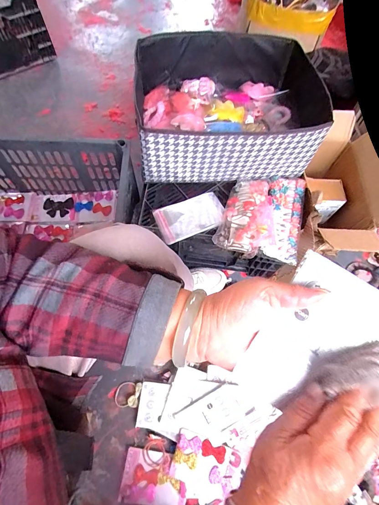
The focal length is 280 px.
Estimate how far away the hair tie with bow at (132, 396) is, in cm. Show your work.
Edges: (114, 394), (140, 394)
Actual size ≈ 6.3 cm
Apparent size = 140 - 114 = 26 px
Depth = focal length * actual size / apparent size = 280 * 6.3 / 26 = 67.8 cm
